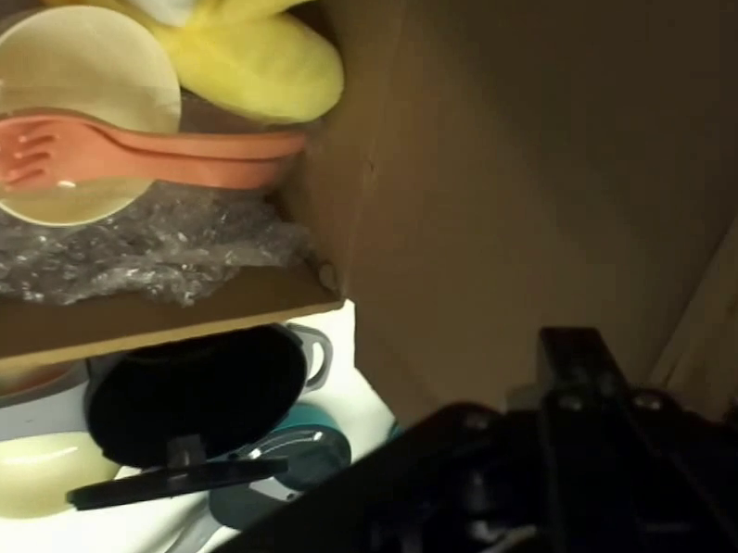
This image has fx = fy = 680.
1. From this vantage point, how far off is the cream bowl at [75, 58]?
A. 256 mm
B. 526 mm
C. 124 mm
A
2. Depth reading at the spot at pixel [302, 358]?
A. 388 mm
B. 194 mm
A
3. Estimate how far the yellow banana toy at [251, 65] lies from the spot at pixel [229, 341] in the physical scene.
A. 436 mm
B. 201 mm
B
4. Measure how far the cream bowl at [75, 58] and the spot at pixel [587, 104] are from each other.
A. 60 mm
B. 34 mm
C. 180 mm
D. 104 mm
C
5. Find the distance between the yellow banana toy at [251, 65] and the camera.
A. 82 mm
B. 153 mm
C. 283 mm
C
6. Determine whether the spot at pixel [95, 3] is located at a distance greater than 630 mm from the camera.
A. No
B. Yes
A
